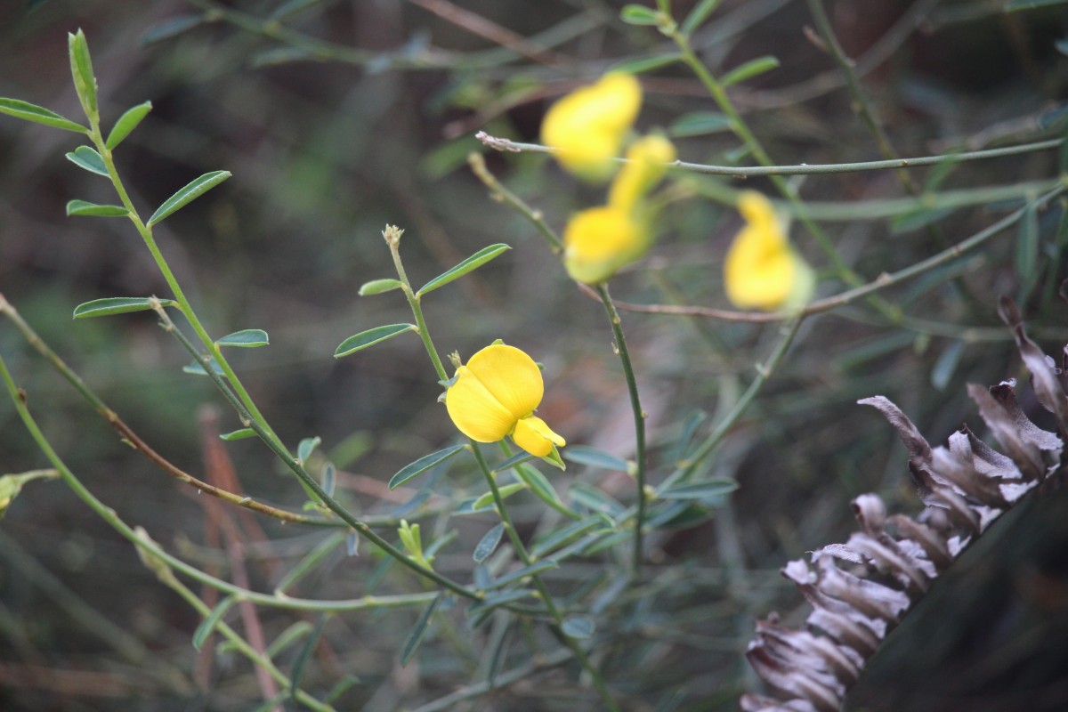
Query: With the gripper opened to 2.8 centimetres, will the yellow pea flower located at (501, 400) fit between the fingers?
Result: yep
Query: Between the small oval leaflet located at (117, 306) and the curved green stem located at (637, 418), how far is it? Report lengths in centimetres.
Result: 8.0
